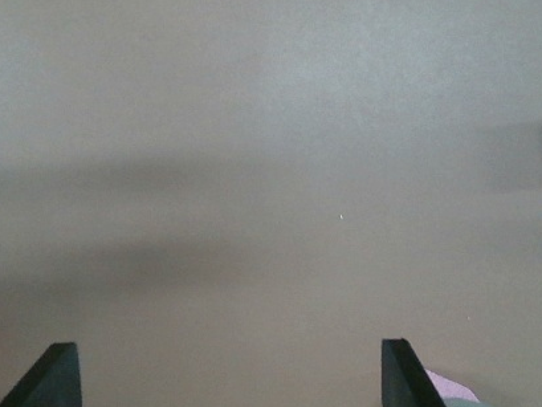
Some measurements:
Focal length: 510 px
(1) Report the depth value at the surface at [349, 74].
Solution: ~44.1 cm
(2) how about the surface at [423, 398], is it farther than 16 cm from the camera
Yes or no?
Solution: No
(3) From this vantage point, how far off is the surface at [420, 45]?
Solution: ~43.8 cm
